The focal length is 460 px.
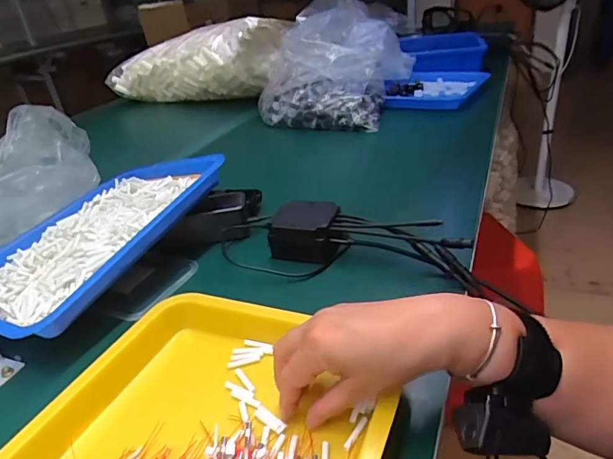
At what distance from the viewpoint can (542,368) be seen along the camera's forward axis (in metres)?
0.322

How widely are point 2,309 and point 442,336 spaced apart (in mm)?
459

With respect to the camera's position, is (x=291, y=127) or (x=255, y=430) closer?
(x=255, y=430)

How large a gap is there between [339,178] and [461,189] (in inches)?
14.92

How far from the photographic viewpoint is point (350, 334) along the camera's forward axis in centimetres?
31.7

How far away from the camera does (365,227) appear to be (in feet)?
1.778

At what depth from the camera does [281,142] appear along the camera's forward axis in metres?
1.129

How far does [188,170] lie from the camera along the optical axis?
0.664 metres

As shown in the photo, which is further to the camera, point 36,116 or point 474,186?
point 474,186

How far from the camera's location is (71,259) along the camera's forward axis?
53.4cm

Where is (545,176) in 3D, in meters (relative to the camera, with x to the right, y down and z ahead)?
(1.068, -0.237, 2.050)

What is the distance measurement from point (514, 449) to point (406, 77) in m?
0.984

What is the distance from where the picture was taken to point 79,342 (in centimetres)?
48.9

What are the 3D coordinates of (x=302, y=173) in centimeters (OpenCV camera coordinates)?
(-1.1, -14.8, 122.6)

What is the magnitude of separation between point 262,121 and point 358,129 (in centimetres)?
25.6

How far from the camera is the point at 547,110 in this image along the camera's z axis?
166.2 cm

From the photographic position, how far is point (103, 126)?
4.673 feet

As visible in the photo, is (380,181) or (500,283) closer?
(500,283)

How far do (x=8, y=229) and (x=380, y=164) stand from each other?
32.16 inches

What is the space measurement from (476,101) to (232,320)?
0.855m

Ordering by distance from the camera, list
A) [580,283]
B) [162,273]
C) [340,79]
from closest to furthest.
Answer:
[162,273], [340,79], [580,283]

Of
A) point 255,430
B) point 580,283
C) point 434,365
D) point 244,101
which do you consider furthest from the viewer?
point 580,283

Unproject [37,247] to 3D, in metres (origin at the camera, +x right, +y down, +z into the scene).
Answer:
(-0.351, 0.024, 0.598)
